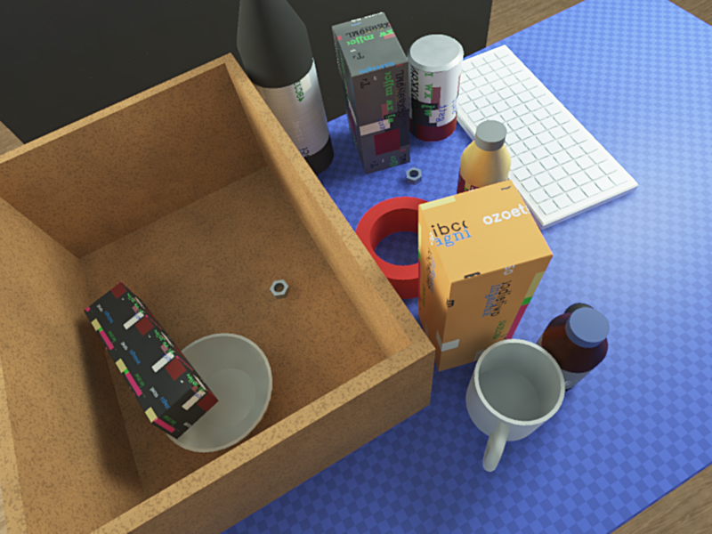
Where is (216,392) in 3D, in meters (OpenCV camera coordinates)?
(-0.149, 0.134, 0.497)

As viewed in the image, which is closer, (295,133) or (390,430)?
(390,430)

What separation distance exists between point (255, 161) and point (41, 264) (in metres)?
0.281

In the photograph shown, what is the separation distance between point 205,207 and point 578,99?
0.537m

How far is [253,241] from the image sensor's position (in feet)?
1.942

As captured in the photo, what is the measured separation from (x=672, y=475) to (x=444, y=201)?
33.1 cm

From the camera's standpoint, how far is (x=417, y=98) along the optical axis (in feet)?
1.907

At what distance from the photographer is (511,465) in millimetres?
438

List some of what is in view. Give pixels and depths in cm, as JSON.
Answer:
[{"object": "keyboard", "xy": [538, 140], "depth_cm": 60.4}, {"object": "nut", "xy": [414, 173], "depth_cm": 61.5}, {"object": "bowl", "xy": [233, 388], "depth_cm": 49.7}]

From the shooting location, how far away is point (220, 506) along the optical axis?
359 millimetres

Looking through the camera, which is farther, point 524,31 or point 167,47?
point 167,47

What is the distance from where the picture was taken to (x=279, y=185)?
62.9 centimetres

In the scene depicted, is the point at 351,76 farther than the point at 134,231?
No

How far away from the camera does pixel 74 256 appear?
601mm

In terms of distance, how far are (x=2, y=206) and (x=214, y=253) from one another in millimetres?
223

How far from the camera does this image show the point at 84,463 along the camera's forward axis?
1.288ft

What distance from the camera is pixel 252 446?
0.308m

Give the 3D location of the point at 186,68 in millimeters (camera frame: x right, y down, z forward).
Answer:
(-319, -374, 875)
